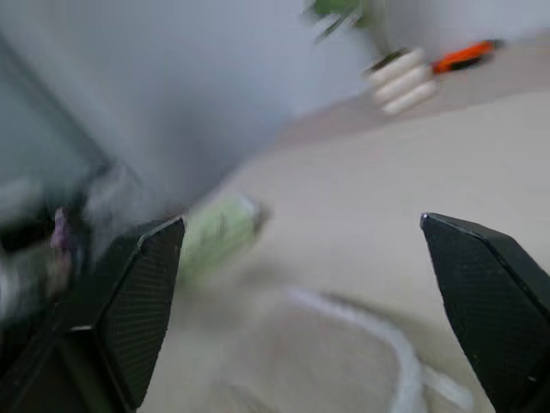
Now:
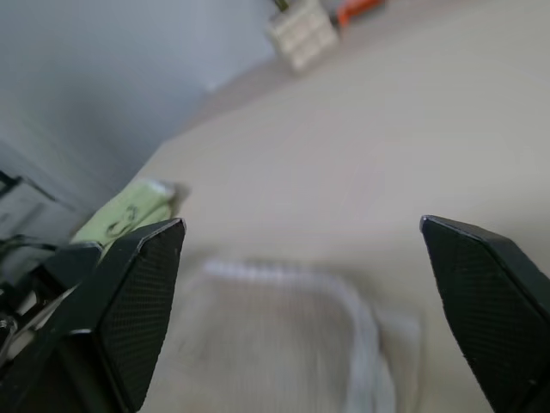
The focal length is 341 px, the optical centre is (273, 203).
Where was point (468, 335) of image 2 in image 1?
on the gripper
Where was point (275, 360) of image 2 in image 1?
[336, 386]
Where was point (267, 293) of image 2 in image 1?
[336, 327]
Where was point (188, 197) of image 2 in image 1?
[271, 218]
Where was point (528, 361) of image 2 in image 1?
on the gripper
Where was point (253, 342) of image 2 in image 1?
[319, 366]
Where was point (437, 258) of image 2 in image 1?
on the gripper
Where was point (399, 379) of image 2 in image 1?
out of view
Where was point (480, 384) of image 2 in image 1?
on the gripper
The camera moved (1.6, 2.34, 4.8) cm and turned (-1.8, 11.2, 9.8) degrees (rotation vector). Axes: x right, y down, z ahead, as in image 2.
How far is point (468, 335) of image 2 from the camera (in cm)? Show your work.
Same point in image 1: it moves with the camera, so can't triangulate
Depth by eye ~ 7.8 cm
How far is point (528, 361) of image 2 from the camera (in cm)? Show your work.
Same point in image 1: it moves with the camera, so can't triangulate
Depth by eye ~ 6.0 cm
